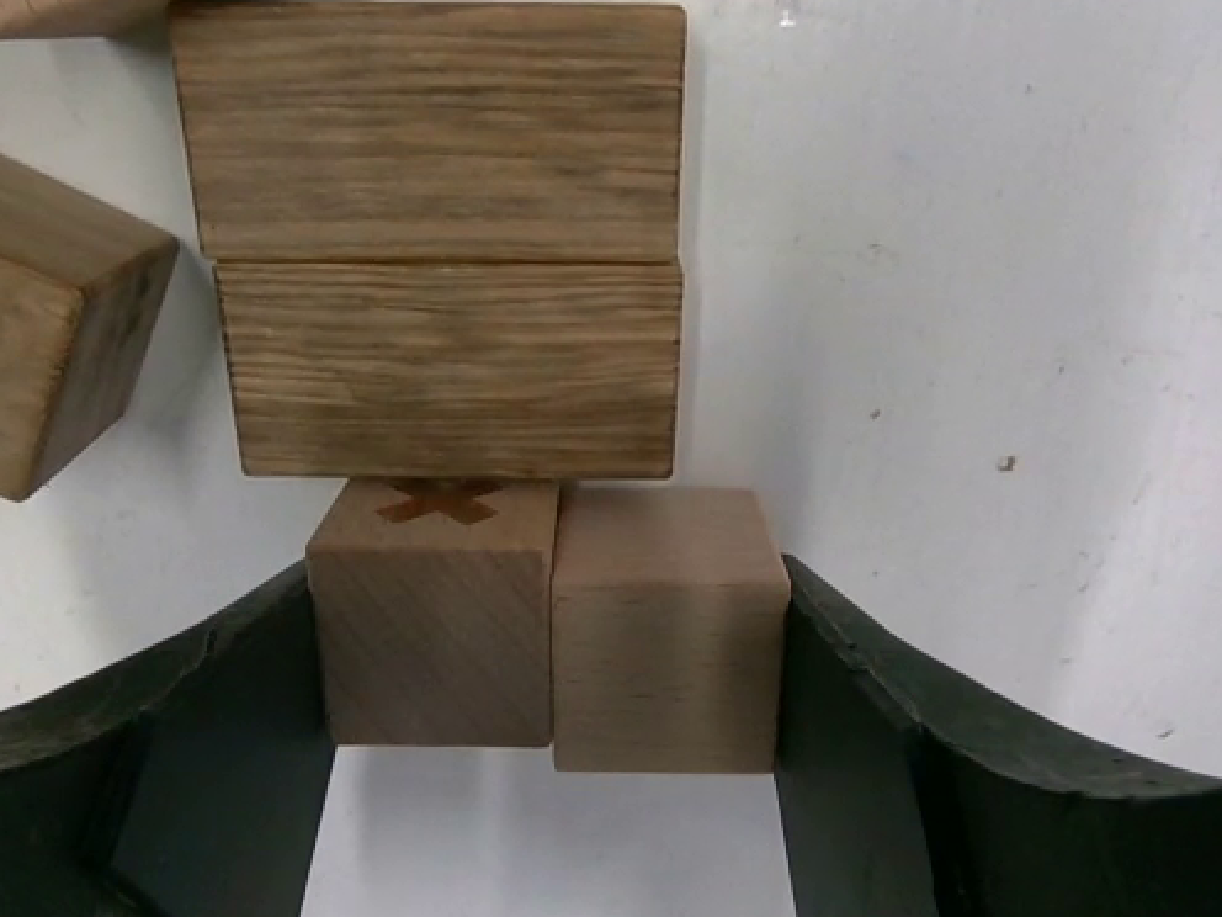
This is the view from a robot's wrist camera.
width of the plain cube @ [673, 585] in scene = 2.9cm
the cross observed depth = 13.3cm
